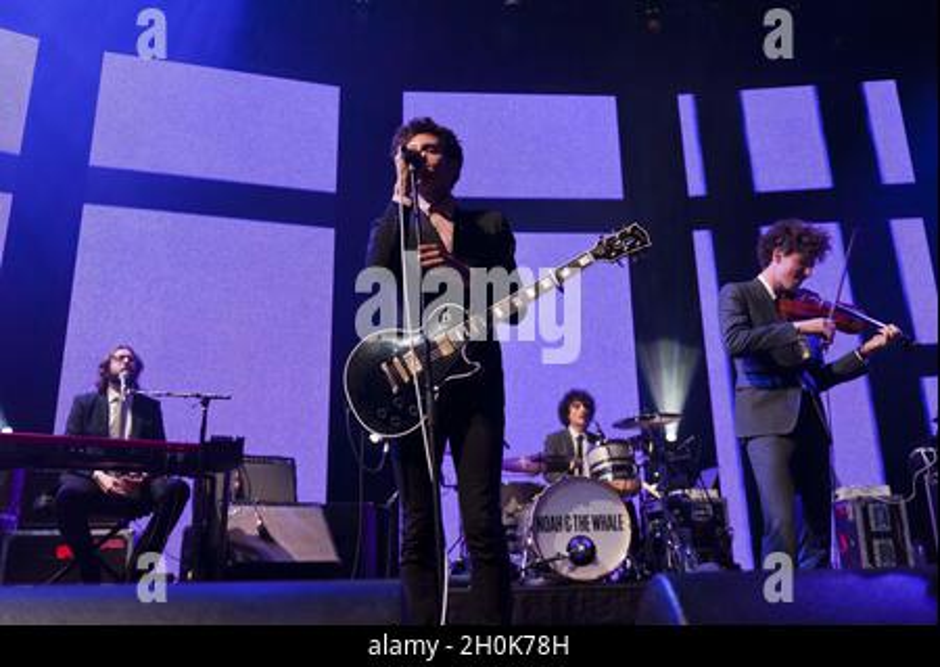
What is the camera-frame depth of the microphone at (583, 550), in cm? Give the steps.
Edge pixels: (581, 535), (581, 566)
True size across the view ≈ 18.2 cm
Apparent size = 566 - 535 = 31 px
Focal length ≈ 810 px
Distance from the camera = focal length × true size / apparent size = 810 × 18.2 / 31 = 475.5 cm
